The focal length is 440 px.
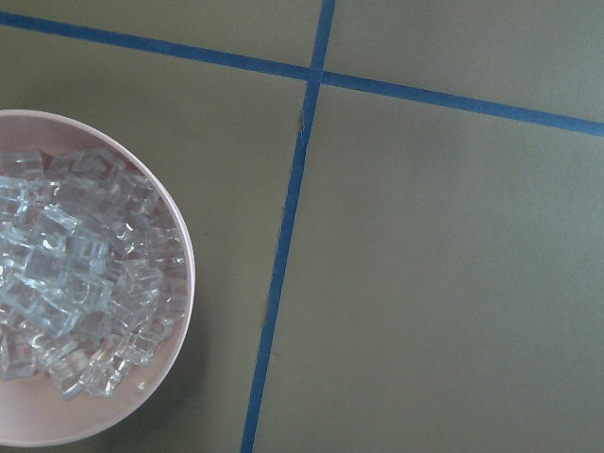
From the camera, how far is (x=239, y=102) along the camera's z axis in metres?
0.347

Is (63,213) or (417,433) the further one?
(417,433)

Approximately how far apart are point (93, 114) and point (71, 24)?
0.238 ft

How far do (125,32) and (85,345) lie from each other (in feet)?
0.785

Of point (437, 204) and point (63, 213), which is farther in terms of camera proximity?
point (437, 204)

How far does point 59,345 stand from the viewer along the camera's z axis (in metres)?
0.303

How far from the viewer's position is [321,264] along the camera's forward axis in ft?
1.166

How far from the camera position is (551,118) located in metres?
0.350

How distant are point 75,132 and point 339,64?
198 millimetres

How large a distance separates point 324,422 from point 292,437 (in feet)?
0.097

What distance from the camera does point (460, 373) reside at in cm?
36.2

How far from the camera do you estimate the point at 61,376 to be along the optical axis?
0.988 feet

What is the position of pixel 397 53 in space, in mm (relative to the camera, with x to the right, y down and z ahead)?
(75, -136, 346)

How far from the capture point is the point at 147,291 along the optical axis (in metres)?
0.302

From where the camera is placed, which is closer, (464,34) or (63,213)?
(63,213)

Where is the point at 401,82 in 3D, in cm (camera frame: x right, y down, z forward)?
(7.8, -11.3, 34.7)

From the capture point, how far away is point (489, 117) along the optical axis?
1.147 ft

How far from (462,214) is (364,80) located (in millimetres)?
134

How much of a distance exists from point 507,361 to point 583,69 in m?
0.245

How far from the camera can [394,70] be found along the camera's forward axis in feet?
1.137

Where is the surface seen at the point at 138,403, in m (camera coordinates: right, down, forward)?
(-0.101, 0.110, 0.268)
